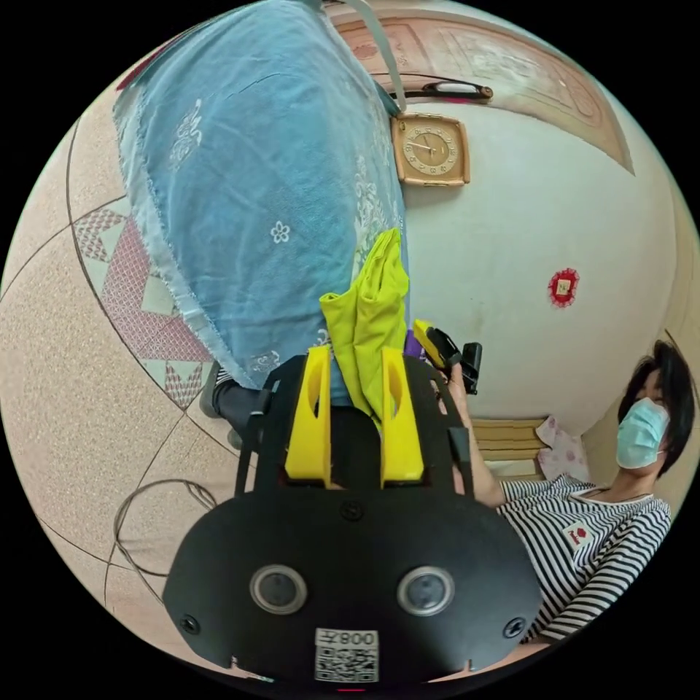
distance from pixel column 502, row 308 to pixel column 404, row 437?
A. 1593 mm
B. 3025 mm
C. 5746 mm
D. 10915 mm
A
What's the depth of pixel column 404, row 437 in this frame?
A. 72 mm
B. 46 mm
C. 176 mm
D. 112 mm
A
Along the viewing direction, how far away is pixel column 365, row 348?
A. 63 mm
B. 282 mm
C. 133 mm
B
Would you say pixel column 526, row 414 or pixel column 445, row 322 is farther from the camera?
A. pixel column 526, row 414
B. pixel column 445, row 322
A
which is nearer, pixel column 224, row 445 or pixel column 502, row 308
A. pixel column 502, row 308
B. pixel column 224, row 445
B
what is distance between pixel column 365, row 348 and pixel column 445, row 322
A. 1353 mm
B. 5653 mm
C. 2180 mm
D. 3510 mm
A
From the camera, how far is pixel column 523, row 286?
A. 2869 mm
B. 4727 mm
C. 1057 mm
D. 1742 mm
C
